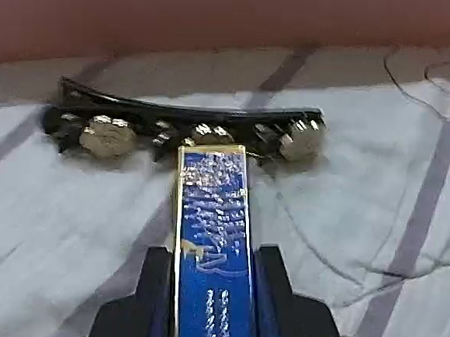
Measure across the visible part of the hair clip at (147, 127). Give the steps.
Real size ~ 9.1 cm
Edge pixels: (42, 115), (320, 149)
Size in pixels = sqrt((320 - 42)**2 + (149 - 115)**2) = 280 px
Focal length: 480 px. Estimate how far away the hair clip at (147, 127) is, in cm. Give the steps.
Distance = focal length * real size / size in pixels = 480 * 9.1 / 280 = 15.6 cm
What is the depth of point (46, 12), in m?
0.165
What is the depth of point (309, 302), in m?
0.095
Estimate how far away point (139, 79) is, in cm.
17.4
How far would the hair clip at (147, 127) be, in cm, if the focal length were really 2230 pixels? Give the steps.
Distance = focal length * real size / size in pixels = 2230 * 9.1 / 280 = 72.5 cm
